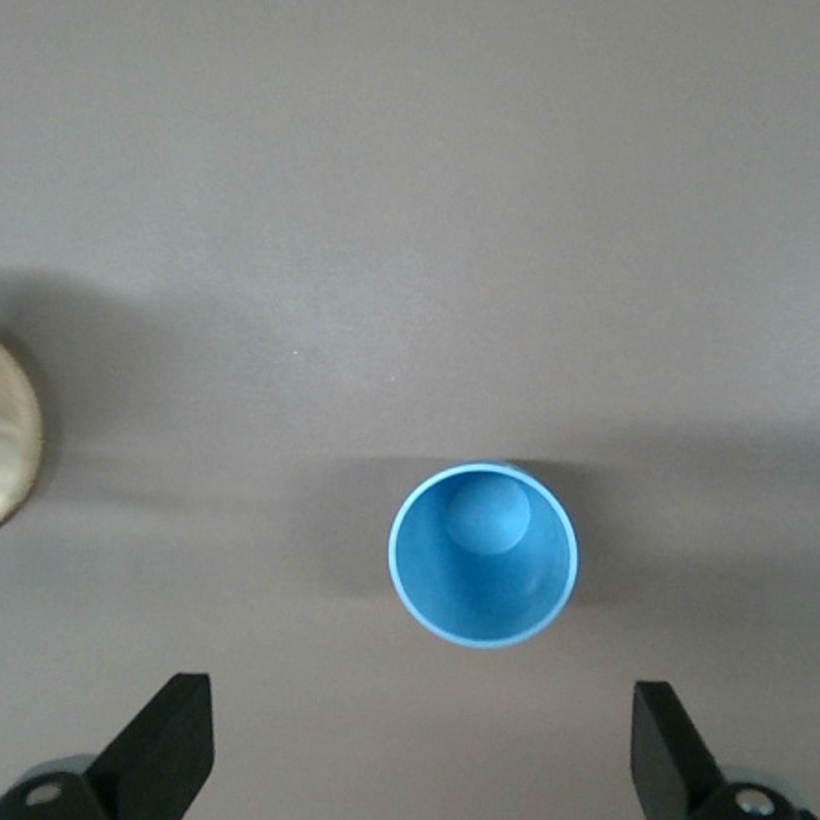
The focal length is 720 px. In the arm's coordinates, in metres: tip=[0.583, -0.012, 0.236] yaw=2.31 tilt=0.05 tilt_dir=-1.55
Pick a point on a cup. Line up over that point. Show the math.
Cup: at (481, 542)
Spot straight below the gripper: (467, 537)
Offset right in the image ≈ 0.008 m
Offset up in the image ≈ -0.003 m
Image right, in the arm's axes = (cos(yaw), sin(yaw)) = (cos(2.31), sin(2.31)) = (-0.674, 0.739)
Image up, in the arm's axes = (-sin(yaw), cos(yaw)) = (-0.739, -0.674)
Move = offset right × image right + offset up × image up = 0.008 × (-0.674, 0.739) + (-0.003) × (-0.739, -0.674) = (-0.003, 0.008) m
Goal = tip + move = (0.583, -0.012) + (-0.003, 0.008) = (0.580, -0.004) m
Distance to move = √((-0.003)² + 0.008²) = 0.009 m
Lined up to begin with (within 0.02 m)? 0.009 < 0.02, so yes
